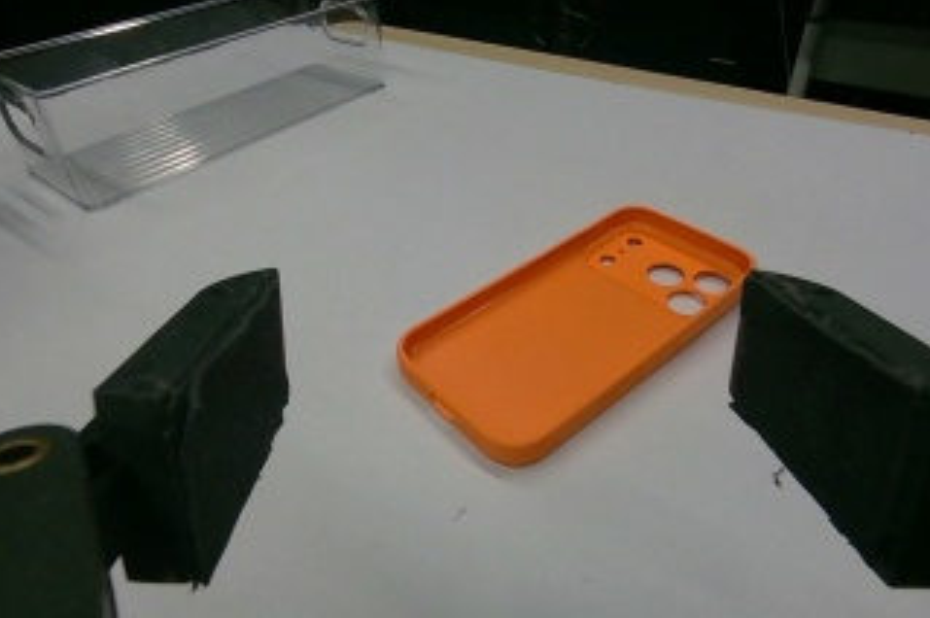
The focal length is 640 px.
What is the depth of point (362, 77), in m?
0.499
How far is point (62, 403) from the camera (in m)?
0.245
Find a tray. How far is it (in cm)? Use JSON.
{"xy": [129, 100], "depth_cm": 36.0}
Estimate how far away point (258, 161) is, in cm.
41.3
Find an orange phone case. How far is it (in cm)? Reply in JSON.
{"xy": [543, 348], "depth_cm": 25.7}
